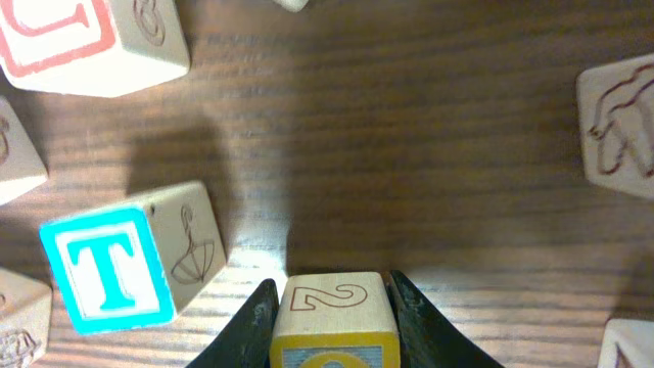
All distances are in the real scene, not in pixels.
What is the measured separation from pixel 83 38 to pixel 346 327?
0.279 feet

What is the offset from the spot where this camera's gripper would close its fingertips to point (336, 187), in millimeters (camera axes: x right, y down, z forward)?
(4, -33, 5)

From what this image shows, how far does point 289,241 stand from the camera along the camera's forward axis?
104 mm

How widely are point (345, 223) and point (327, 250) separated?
11 millimetres

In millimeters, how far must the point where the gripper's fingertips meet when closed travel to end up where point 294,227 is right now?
24

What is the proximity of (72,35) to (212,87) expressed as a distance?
35 mm

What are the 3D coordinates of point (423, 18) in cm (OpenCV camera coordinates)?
(2.7, -4.4, 8.8)

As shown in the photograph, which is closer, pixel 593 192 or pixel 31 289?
pixel 593 192

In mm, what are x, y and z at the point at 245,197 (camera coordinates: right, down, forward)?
(-24, 5, 104)

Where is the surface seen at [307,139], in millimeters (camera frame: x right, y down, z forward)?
(-5, -13, 98)

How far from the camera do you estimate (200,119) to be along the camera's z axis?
0.101 metres

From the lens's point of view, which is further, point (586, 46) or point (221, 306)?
point (221, 306)

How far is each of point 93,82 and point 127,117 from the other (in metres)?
0.022

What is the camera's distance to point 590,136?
0.085 metres

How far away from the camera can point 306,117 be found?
9.7 centimetres

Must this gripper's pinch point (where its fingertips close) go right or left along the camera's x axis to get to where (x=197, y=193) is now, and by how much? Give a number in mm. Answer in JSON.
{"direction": "left", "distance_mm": 38}

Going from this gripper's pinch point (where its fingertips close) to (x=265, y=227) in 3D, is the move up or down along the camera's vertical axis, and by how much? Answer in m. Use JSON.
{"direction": "up", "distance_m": 0.021}

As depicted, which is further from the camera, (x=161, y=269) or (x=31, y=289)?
(x=31, y=289)

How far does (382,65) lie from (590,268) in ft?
0.270

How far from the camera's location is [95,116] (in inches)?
4.17

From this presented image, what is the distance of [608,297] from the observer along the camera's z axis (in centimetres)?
9.4

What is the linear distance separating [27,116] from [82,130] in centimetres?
2.0

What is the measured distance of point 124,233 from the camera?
7.7 centimetres

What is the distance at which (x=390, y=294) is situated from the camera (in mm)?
90

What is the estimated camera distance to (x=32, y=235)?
0.385 ft
